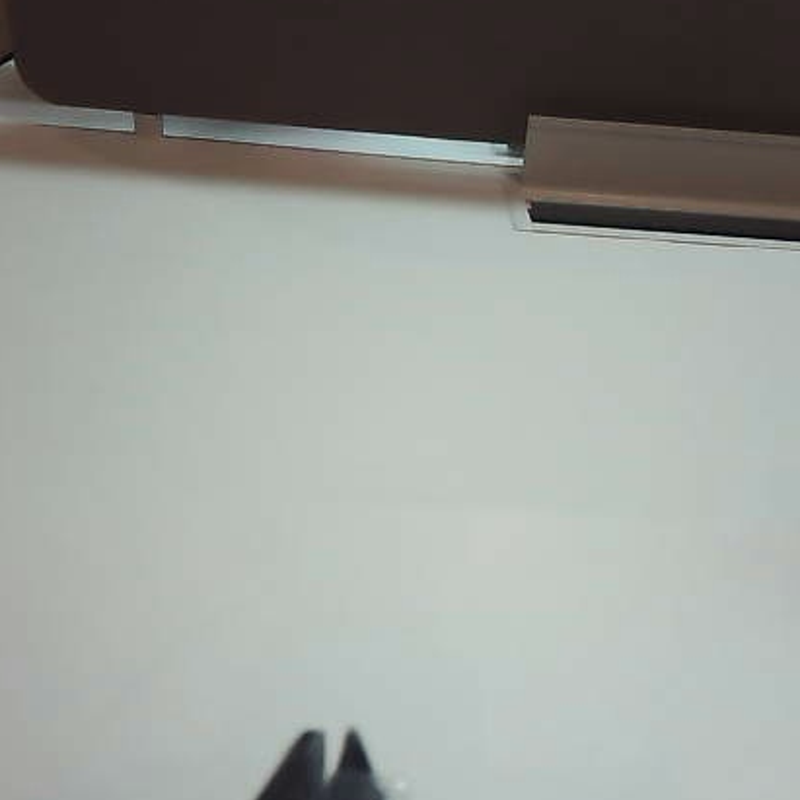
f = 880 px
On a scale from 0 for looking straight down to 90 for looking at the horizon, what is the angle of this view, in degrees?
59

